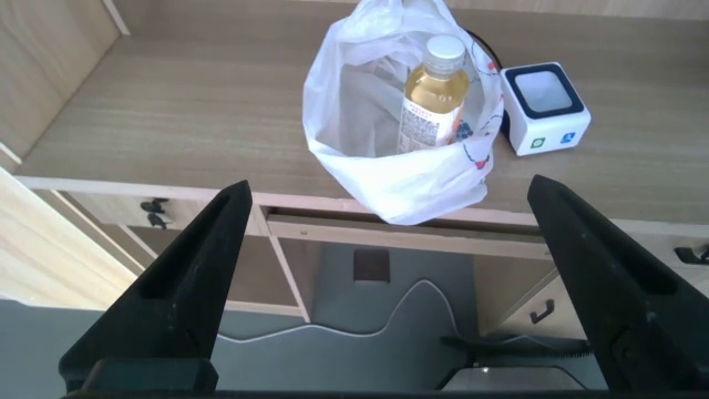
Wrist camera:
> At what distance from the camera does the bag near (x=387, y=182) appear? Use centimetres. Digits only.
35.3
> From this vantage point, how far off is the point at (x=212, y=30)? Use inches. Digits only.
25.1
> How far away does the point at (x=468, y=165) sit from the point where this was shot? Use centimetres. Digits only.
38.4
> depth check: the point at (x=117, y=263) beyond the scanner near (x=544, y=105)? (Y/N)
Y.
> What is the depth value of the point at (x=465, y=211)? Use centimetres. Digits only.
43.1
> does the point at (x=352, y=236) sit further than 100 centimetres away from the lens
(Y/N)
N.
